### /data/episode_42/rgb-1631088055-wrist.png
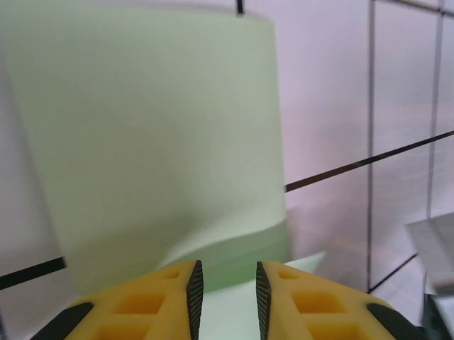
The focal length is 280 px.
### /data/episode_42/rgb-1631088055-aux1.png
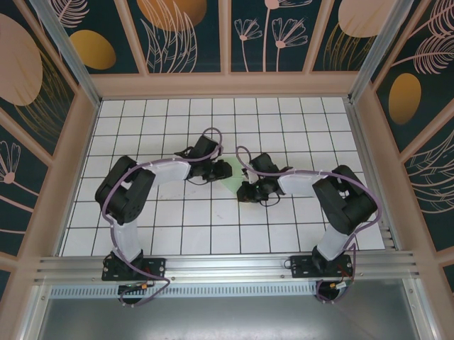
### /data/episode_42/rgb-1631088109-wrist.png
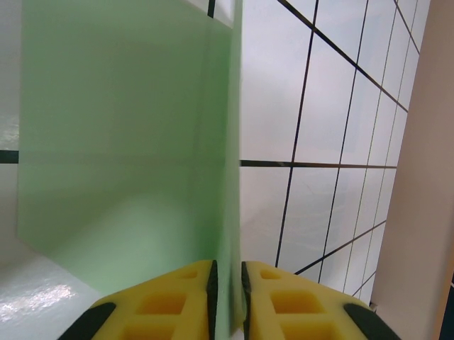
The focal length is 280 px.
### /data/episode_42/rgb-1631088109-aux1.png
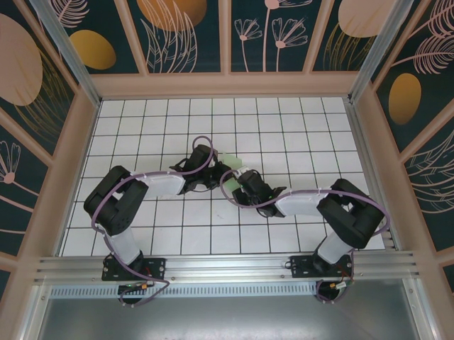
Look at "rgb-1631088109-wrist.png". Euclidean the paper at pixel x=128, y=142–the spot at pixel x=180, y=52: 4.5 cm
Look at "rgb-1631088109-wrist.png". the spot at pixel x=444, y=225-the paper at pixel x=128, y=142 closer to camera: the paper at pixel x=128, y=142
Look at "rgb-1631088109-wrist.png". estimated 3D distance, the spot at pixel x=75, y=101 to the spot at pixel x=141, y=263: 7.3 cm
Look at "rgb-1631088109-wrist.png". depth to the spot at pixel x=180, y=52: 12.1 cm
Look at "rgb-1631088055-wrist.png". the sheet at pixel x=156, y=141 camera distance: 10.1 cm
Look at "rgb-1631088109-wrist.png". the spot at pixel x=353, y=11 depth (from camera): 24.8 cm
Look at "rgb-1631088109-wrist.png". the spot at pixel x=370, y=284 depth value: 50.7 cm
